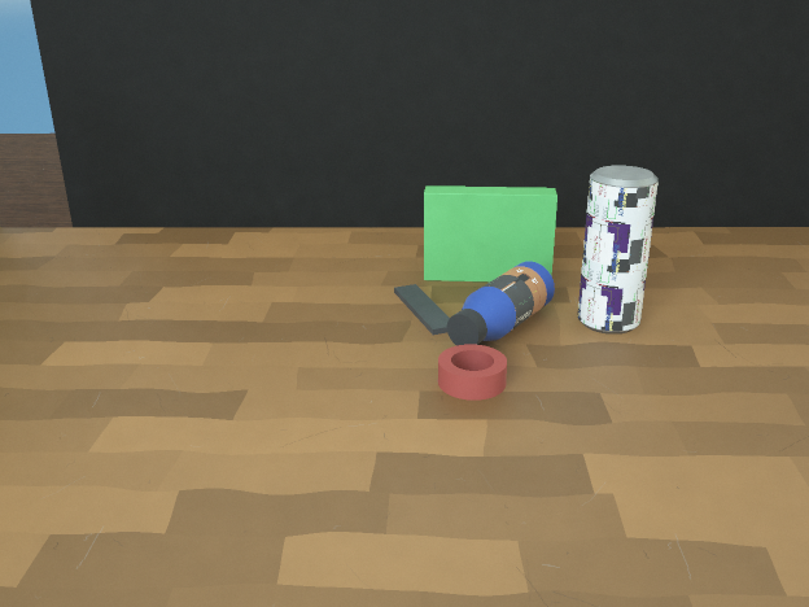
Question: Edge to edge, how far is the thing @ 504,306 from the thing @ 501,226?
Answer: 4.3 centimeters.

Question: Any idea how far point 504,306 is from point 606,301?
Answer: 8.8 centimeters.

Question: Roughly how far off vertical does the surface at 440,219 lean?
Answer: 0 degrees.

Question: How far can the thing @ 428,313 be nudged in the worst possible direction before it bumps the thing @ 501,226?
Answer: 2.2 centimeters.

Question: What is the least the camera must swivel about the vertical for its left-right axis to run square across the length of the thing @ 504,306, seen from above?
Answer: 37 degrees.

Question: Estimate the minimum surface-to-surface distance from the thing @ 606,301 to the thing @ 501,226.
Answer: 6.6 centimeters.

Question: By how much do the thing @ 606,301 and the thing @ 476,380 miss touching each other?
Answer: 11.0 centimeters.

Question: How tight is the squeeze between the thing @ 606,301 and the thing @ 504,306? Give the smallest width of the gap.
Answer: 2.3 centimeters.

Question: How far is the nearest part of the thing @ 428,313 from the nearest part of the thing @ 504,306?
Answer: 1.1 centimeters.

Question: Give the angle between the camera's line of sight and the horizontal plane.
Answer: 25 degrees.

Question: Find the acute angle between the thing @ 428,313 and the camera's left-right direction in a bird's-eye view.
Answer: 69 degrees.

